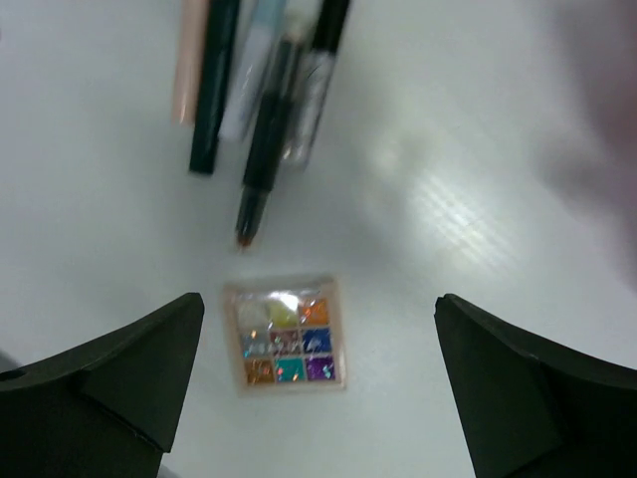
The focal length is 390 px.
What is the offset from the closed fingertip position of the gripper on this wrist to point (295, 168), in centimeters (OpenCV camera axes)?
(-1.4, -6.2, 6.1)

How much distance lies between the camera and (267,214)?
0.714ft

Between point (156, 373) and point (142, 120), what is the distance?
0.151 metres

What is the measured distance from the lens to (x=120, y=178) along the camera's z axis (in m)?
0.217

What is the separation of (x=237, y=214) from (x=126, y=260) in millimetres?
75

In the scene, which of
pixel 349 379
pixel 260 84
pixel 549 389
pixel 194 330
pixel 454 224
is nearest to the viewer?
pixel 549 389

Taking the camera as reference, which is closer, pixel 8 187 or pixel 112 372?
pixel 112 372

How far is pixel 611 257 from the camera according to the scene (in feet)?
0.703

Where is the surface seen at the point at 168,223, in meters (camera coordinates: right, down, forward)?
(-0.090, -0.012, 0.223)

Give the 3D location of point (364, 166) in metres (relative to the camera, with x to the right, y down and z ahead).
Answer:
(0.021, -0.041, 0.208)

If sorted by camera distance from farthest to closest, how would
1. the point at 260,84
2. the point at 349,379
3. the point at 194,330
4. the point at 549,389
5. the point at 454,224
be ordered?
the point at 349,379
the point at 454,224
the point at 260,84
the point at 194,330
the point at 549,389

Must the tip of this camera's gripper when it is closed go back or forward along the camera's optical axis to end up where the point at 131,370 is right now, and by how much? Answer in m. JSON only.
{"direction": "back", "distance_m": 0.055}

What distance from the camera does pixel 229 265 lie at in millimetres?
228

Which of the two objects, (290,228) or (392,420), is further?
(392,420)

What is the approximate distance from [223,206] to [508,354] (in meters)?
0.168

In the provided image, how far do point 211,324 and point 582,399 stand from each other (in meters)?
0.210

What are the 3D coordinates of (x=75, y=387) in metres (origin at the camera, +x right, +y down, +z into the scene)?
(-0.047, 0.027, 0.073)

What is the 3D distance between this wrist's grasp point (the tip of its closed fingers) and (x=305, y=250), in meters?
0.077

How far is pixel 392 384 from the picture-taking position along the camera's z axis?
24.5cm

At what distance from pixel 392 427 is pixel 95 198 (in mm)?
231

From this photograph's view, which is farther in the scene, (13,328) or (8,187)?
(13,328)

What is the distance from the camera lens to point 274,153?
20.0cm

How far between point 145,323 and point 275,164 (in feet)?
0.374

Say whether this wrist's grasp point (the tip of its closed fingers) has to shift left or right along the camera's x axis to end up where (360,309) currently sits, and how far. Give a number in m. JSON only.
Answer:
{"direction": "right", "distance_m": 0.023}

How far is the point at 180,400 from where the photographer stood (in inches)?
4.94

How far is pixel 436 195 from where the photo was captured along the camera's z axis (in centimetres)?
21.0

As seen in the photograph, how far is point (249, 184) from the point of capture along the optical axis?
205mm
